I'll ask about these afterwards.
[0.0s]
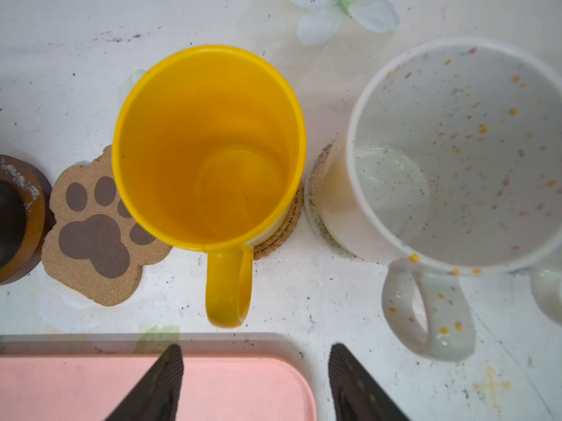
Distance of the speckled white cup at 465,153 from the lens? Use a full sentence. The speckled white cup at 465,153 lies at roughly 15.1 centimeters from the camera.
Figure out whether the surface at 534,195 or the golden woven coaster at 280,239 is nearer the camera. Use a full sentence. Looking at the golden woven coaster at 280,239 and the surface at 534,195, what sits nearer the lens is the surface at 534,195.
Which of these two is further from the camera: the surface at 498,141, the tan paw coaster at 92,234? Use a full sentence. In this photo, of the surface at 498,141 and the tan paw coaster at 92,234, the more distant one is the tan paw coaster at 92,234.
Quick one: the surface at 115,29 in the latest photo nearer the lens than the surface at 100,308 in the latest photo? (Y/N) N
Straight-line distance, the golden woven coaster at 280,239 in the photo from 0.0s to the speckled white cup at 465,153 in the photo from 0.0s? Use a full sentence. The vector from the golden woven coaster at 280,239 in the photo from 0.0s to the speckled white cup at 465,153 in the photo from 0.0s has a length of 12.5 centimeters.
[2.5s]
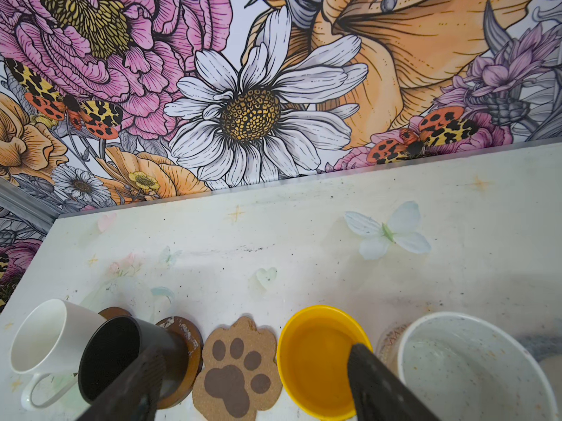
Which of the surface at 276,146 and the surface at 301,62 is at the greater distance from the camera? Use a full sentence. Out of the surface at 276,146 and the surface at 301,62, the one further from the camera is the surface at 276,146.
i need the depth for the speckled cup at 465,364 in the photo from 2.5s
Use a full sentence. The depth of the speckled cup at 465,364 in the photo from 2.5s is 25.4 centimeters.
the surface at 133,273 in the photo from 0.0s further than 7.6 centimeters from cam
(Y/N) Y
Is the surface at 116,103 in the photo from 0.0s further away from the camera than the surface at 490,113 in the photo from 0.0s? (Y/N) Y
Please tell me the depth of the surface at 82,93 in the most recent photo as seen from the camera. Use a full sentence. The depth of the surface at 82,93 in the most recent photo is 34.3 centimeters.
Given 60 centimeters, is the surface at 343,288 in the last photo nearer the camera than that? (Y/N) Y
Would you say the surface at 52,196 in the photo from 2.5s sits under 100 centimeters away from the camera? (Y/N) Y
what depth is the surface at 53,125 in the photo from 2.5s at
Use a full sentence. Relative to the camera, the surface at 53,125 in the photo from 2.5s sits at a depth of 38.5 centimeters.
